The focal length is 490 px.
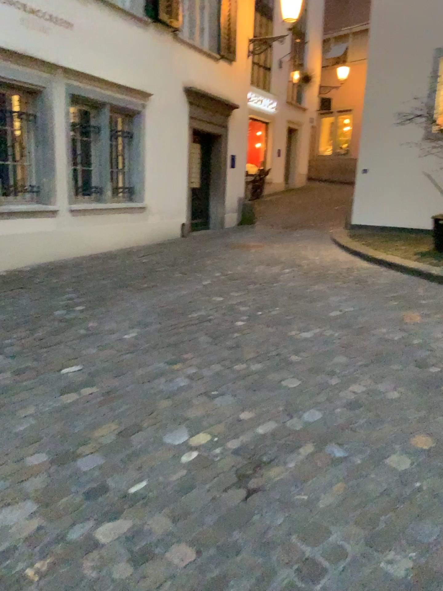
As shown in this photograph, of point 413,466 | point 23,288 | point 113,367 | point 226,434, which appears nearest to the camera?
point 413,466

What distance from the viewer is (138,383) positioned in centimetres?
286

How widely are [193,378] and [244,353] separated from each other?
0.54 meters

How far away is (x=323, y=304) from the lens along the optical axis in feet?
15.2

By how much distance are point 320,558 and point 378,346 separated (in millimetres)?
2178

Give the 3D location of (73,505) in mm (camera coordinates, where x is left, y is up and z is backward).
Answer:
(548, -808, -1825)

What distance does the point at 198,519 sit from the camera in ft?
5.81

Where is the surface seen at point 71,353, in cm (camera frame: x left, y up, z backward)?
(101, -43, -330)

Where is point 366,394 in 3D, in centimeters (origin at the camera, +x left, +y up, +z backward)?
(-83, -60, -279)

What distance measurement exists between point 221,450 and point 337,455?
0.52 m

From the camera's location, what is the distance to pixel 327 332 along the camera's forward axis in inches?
151

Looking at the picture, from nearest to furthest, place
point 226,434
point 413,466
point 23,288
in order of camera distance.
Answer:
point 413,466 → point 226,434 → point 23,288

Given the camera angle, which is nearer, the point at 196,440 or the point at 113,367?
the point at 196,440

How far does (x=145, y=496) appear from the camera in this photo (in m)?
1.88

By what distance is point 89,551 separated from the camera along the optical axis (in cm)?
161

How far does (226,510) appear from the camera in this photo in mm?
1820

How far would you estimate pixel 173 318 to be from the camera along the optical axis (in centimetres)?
409

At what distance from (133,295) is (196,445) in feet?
9.03

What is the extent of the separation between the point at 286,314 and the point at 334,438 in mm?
2032

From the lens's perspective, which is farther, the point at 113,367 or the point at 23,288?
the point at 23,288

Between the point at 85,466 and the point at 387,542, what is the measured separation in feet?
3.98

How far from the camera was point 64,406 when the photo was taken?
256 centimetres

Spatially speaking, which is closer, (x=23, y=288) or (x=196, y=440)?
(x=196, y=440)
